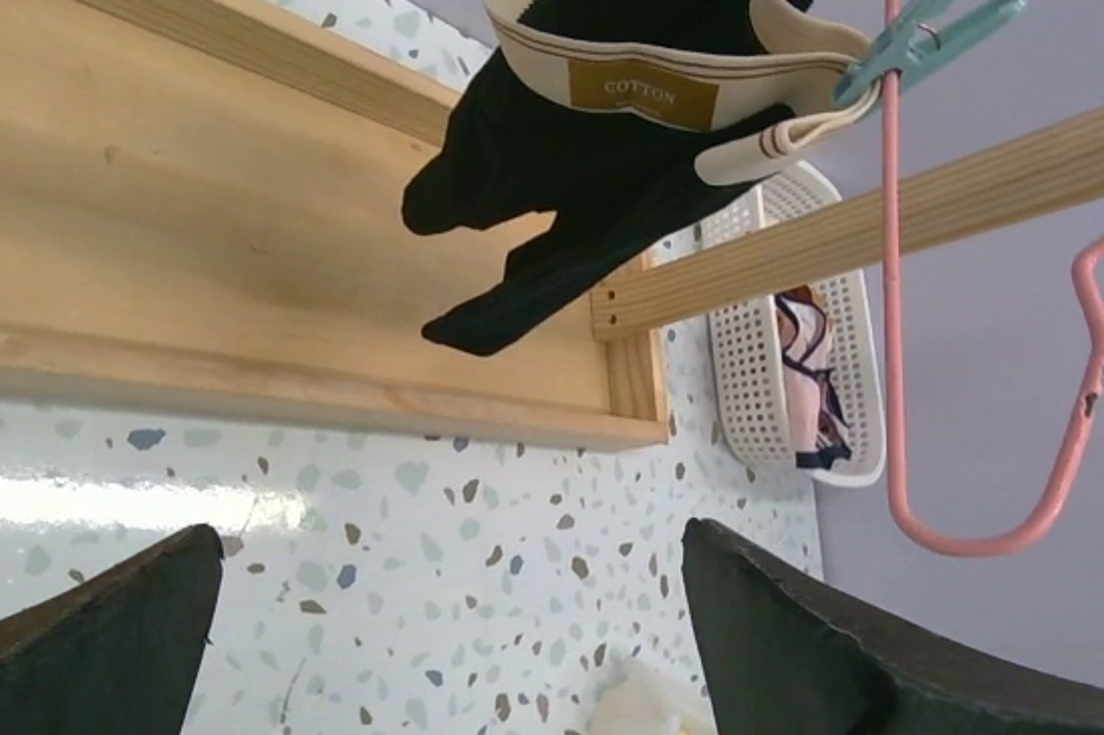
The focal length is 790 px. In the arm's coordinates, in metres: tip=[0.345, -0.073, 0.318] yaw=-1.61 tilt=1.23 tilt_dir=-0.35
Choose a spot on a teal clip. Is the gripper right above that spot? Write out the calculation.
Teal clip: at (911, 51)
Going straight down, the gripper lands at: (40, 582)
Offset right in the picture ≈ 0.133 m
Offset up in the picture ≈ 0.151 m
Picture right, in the arm's axes = (cos(yaw), sin(yaw)) = (cos(-1.61), sin(-1.61)) = (-0.039, -0.999)
Picture up, in the arm's axes = (-sin(yaw), cos(yaw)) = (0.999, -0.039)
Move = offset right · picture right + offset up · picture up = 0.133 · (-0.039, -0.999) + 0.151 · (0.999, -0.039) = (0.146, -0.139) m
Goal = tip + move = (0.345, -0.073) + (0.146, -0.139) = (0.491, -0.212) m
Length of the move = √(0.146² + (-0.139)²) = 0.202 m
Lined up (within 0.02 m)? 0.202 ≥ 0.02, so no
